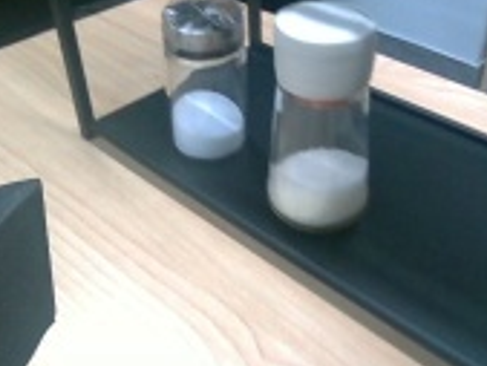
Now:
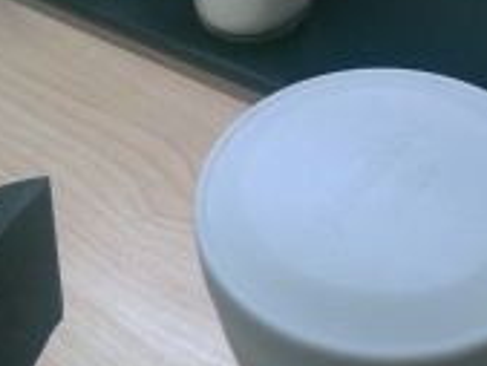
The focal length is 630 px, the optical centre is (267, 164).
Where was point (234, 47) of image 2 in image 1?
[297, 233]
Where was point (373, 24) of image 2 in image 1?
[416, 229]
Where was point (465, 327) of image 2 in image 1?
out of view
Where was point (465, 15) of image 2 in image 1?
out of view
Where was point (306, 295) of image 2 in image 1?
out of view
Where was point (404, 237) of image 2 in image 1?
out of view
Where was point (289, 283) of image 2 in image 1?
out of view
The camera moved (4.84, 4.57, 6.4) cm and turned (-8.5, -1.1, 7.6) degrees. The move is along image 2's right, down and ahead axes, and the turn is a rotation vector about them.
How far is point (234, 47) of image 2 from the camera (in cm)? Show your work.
Match in image 1: (297, 233)
Lens distortion: small
Without the rotation = (297, 233) rotated by (8.5, 1.1, -7.6) degrees = (312, 134)
Parallax in y = 134 - 47 = 87 px
Pixels from centre = 134 - 164 = -30 px
Depth = (focal length * move down - pixels from centre * move ahead) / parallax = (630 * 4.57 - (-30) * 6.4) / 87 = (2879.1 - (-192)) / 87 = 3071.1 / 87 = 35.3 cm
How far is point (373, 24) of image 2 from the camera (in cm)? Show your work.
Match in image 1: (416, 229)
Lens distortion: small
Without the rotation = (416, 229) rotated by (8.5, 1.1, -7.6) degrees = (430, 115)
Parallax in y = 115 - 24 = 91 px
Pixels from centre = 115 - 164 = -49 px
Depth = (focal length * move down - pixels from centre * move ahead) / parallax = (630 * 4.57 - (-49) * 6.4) / 91 = (2879.1 - (-313.6)) / 91 = 3192.7 / 91 = 35.1 cm
